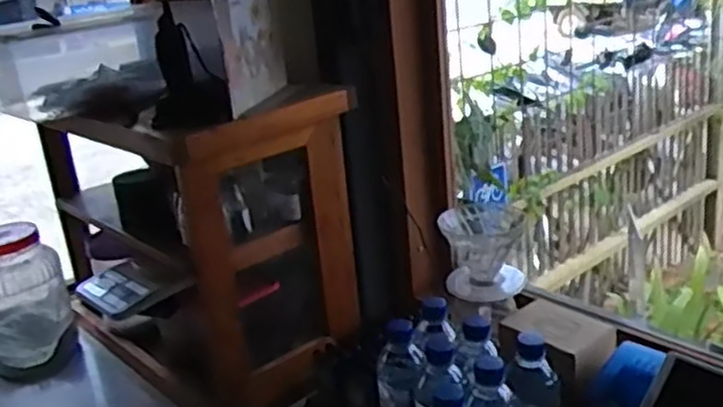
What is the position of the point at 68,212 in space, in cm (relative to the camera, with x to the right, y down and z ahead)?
(-51.8, 1.5, 126.7)

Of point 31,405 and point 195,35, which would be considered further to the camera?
point 31,405

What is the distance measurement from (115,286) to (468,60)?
197.7 centimetres

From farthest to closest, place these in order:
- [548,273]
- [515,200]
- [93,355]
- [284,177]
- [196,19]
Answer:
[548,273], [515,200], [93,355], [284,177], [196,19]

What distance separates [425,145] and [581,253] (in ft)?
5.998

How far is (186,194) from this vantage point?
3.060 feet

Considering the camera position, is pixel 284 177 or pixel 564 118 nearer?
pixel 284 177

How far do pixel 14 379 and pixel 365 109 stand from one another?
73.8 cm

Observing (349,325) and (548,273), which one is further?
(548,273)

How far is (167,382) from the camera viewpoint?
1.170 metres

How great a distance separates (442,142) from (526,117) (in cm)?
138.5

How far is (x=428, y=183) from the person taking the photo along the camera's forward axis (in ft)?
3.958

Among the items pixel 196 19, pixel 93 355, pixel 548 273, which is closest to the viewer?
pixel 196 19

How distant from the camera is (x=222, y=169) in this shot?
0.941 meters

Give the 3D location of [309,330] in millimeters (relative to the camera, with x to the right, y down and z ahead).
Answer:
(-80, 197, 1119)

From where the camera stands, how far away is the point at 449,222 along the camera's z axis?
3.088 feet

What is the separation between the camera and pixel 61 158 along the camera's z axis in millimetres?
1269

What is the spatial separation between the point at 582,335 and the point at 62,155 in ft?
3.074

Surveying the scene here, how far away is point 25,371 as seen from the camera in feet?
3.985

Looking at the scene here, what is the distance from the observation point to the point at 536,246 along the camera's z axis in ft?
8.700

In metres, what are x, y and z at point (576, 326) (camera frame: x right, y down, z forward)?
(0.263, 0.149, 0.866)

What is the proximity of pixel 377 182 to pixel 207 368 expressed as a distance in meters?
0.403

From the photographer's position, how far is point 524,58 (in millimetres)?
2699
